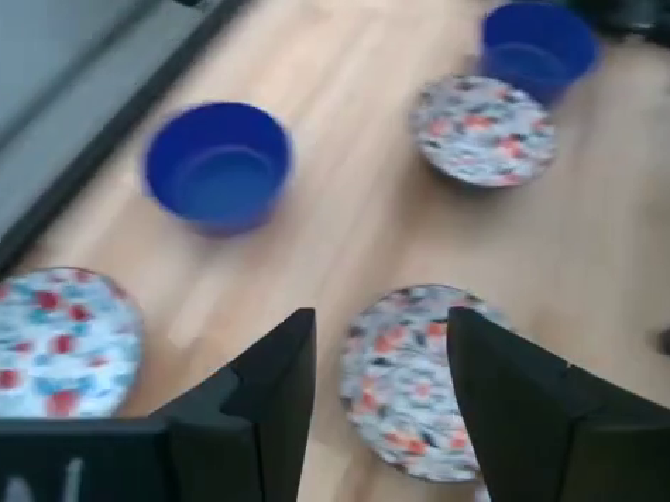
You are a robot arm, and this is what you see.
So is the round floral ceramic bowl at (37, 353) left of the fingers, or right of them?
Left
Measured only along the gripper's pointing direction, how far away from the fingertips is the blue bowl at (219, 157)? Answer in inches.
12.6 inches
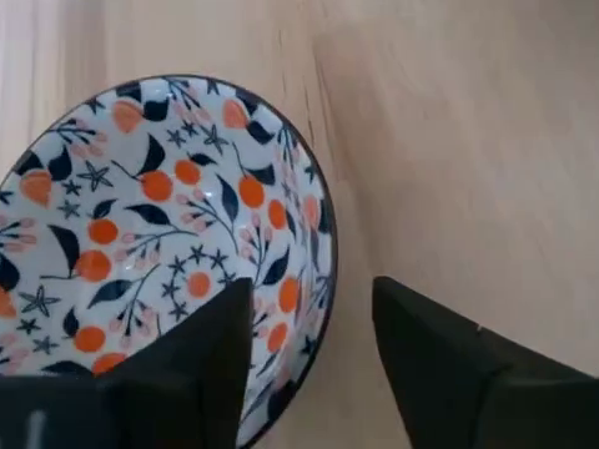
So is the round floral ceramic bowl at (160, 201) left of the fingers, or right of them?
Left
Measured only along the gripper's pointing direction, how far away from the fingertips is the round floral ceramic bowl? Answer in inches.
2.4 inches
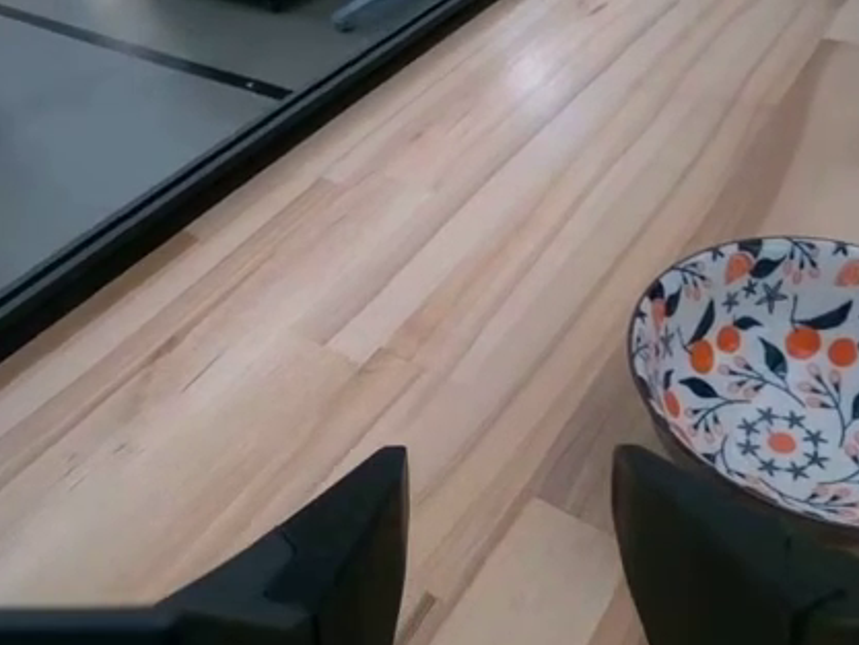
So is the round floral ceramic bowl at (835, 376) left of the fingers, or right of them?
Right
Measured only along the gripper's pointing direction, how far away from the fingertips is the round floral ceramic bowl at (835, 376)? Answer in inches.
5.5 inches
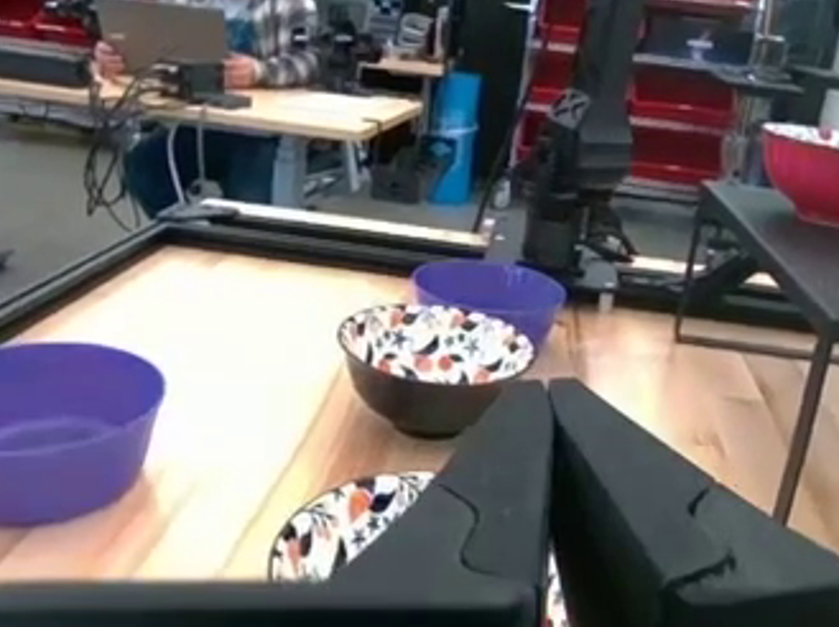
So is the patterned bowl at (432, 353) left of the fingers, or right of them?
Left
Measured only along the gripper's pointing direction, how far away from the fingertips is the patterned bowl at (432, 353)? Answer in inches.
15.7 inches
